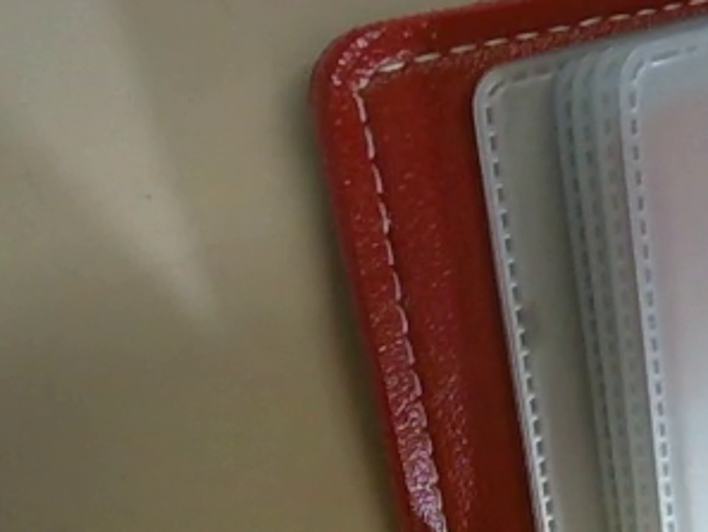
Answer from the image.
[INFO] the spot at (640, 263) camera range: 78 millimeters
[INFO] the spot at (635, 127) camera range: 75 millimeters
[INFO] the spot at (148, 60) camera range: 71 millimeters
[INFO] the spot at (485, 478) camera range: 83 millimeters
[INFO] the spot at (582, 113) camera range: 75 millimeters
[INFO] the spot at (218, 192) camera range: 75 millimeters
